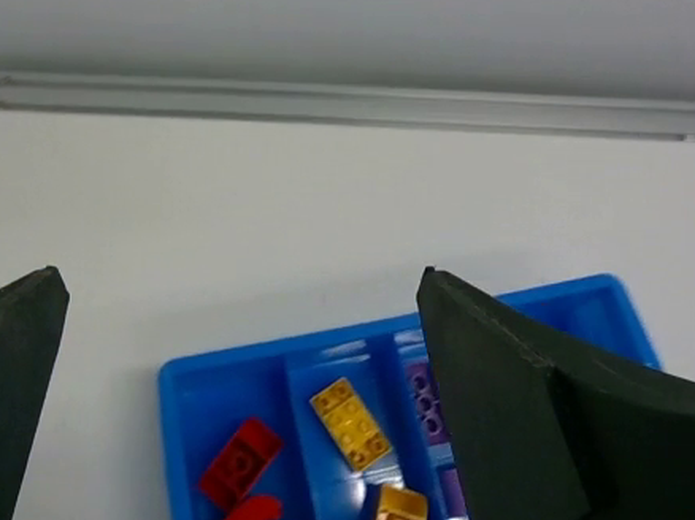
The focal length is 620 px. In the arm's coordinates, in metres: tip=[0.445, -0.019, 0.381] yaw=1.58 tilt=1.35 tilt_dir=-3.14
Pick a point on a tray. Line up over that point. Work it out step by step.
Tray: at (170, 458)
Where the gripper would land: (249, 444)
Gap right in the image ≈ -0.052 m
Gap up in the image ≈ -0.013 m
Image right, in the arm's axes = (cos(yaw), sin(yaw)) = (cos(1.58), sin(1.58)) = (-0.009, 1.000)
Image up, in the arm's axes = (-sin(yaw), cos(yaw)) = (-1.000, -0.009)
Move = gap right × image right + gap up × image up = -0.052 × (-0.009, 1.000) + (-0.013) × (-1.000, -0.009) = (0.013, -0.052) m
Goal = tip + move = (0.445, -0.019) + (0.013, -0.052) = (0.458, -0.071) m
Length of the move = √(0.013² + (-0.052)²) = 0.054 m
Lined up before the move (within 0.02 m)? 0.054 ≥ 0.02, so no
